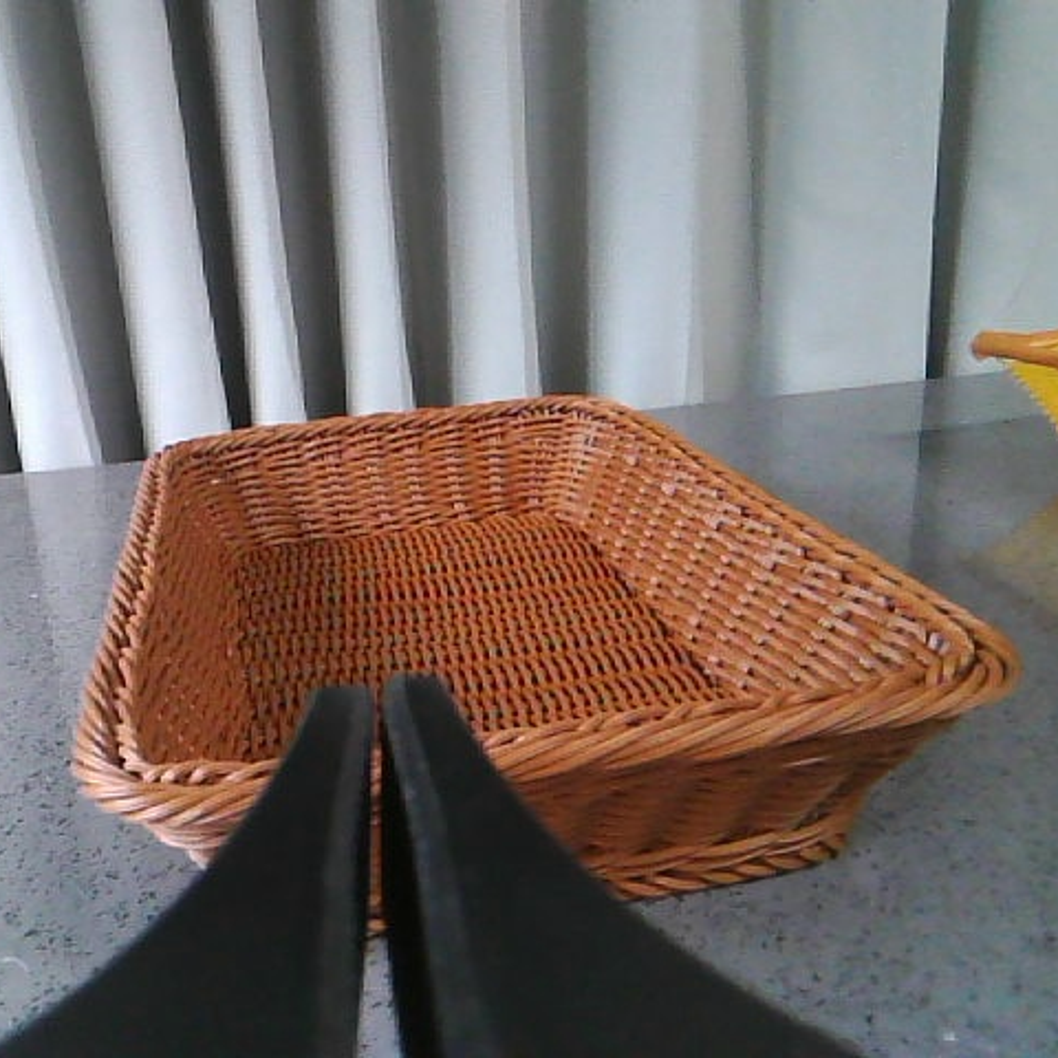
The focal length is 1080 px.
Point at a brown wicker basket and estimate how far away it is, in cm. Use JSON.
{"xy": [691, 671], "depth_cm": 39.3}
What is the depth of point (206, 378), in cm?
77.7
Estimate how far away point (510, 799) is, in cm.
8.6
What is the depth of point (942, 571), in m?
0.49
